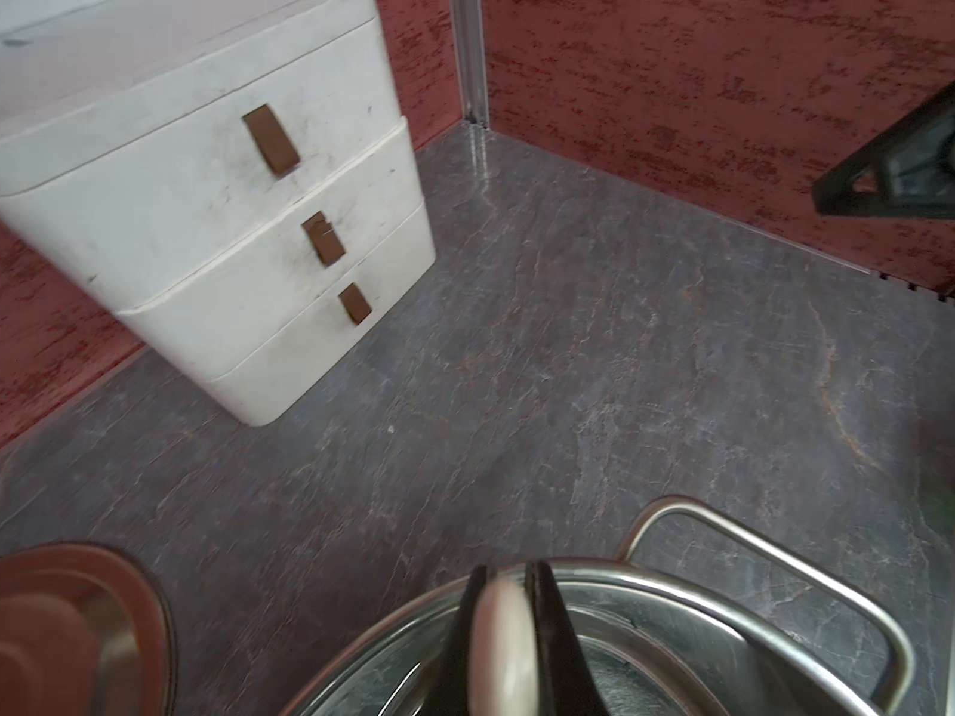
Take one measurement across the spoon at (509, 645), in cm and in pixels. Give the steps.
Physical size ≈ 1.1 cm
Edges: (469, 645), (536, 645)
Size in pixels = 536 − 469 = 67 px
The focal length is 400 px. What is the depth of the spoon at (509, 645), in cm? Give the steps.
Depth = focal length × physical size / size in pixels = 400 × 1.1 / 67 = 6.6 cm
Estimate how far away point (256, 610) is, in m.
0.298
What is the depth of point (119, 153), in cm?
21.5
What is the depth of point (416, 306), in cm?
45.5
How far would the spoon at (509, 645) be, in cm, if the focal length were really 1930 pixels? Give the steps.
Depth = focal length × physical size / size in pixels = 1930 × 1.1 / 67 = 31.7 cm
